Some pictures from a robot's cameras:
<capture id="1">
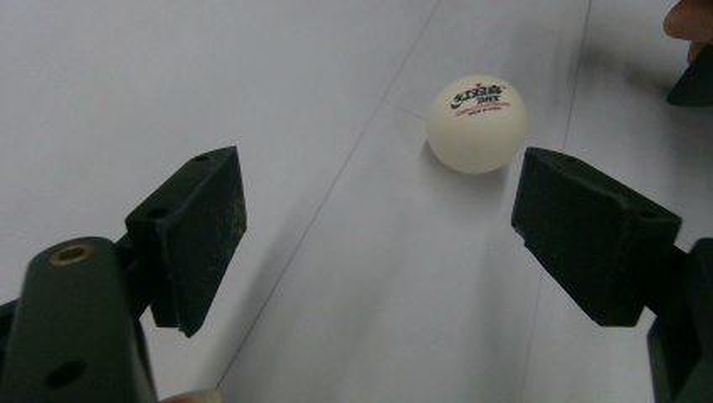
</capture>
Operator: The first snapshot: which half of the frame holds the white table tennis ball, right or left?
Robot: right
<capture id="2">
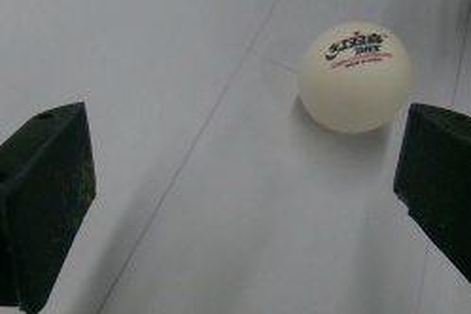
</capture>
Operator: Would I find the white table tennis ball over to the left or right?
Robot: right
